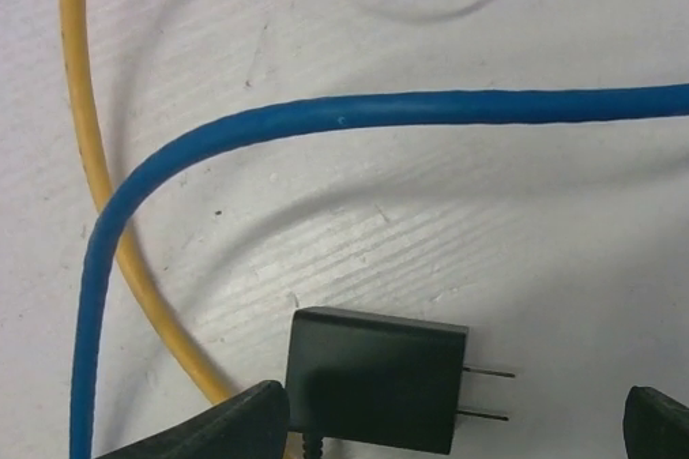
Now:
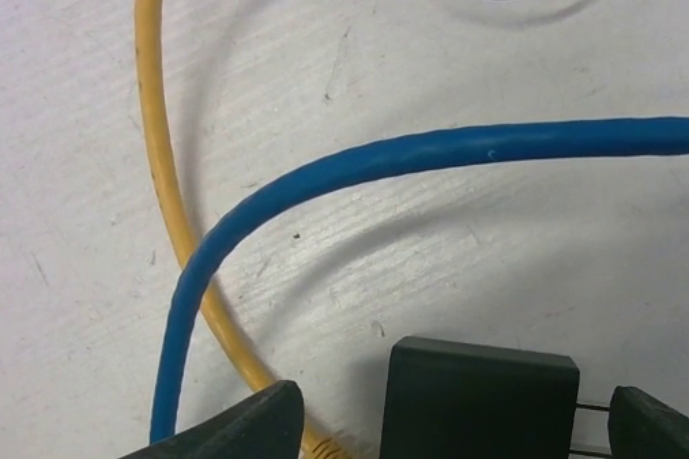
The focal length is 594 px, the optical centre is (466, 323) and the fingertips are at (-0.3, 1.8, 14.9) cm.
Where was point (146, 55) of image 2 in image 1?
[72, 33]
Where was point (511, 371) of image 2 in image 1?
[403, 334]
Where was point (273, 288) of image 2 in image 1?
[196, 261]
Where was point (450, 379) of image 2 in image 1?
[348, 342]
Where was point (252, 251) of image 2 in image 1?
[176, 223]
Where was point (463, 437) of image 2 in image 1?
[360, 396]
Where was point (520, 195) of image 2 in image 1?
[424, 177]
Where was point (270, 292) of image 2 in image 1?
[193, 264]
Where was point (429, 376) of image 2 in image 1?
[328, 338]
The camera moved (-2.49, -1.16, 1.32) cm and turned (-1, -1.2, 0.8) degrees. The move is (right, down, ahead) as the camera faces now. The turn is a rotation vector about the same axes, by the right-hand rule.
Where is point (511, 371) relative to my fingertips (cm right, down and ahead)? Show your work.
In image 1: (403, 334)
Lens distortion: small
Without the rotation = (403, 334) rotated by (1, 1.2, -0.8) degrees = (416, 324)
Parallax in x = 416 - 511 = -95 px
Pixels from centre = 416 - 466 = -50 px
Depth = (focal length × move right - pixels from centre × move ahead) / parallax = (594 × (-2.49) - (-50) × 1.32) / (-95) = (-1479.06 - (-66)) / (-95) = -1413.06 / (-95) = 14.9 cm
Right of the camera = (x - centre x) × depth / focal length = (511 - 466) × 14.9 / 594 = 1.1 cm
Down from the camera = (y - centre y) × depth / focal length = (371 - 323) × 14.9 / 594 = 1.2 cm
Offset = (right, down, depth) - fingertips = (1.1, 1.2, 14.9) - (-0.3, 1.8, 14.9) = (1.4, -0.6, 0.0) cm
Between the fingers? yes
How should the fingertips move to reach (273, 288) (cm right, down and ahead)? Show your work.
In image 1: (196, 261)
Lens distortion: small
Without the rotation = (196, 261) rotated by (1, 1.2, -0.8) degrees = (209, 255)
Parallax in x = 209 - 273 = -64 px
Pixels from centre = 209 - 466 = -257 px
Depth = (focal length × move right - pixels from centre × move ahead) / parallax = (594 × (-2.49) - (-257) × 1.32) / (-64) = (-1479.06 - (-339.24)) / (-64) = -1139.82 / (-64) = 17.8 cm
Right of the camera = (x - centre x) × depth / focal length = (273 - 466) × 17.8 / 594 = -5.8 cm
Down from the camera = (y - centre y) × depth / focal length = (288 - 323) × 17.8 / 594 = -1.0 cm
Offset = (right, down, depth) - fingertips = (-5.8, -1.0, 17.8) - (-0.3, 1.8, 14.9) = (-5.5, -2.8, 2.9) cm
Between the fingers? no
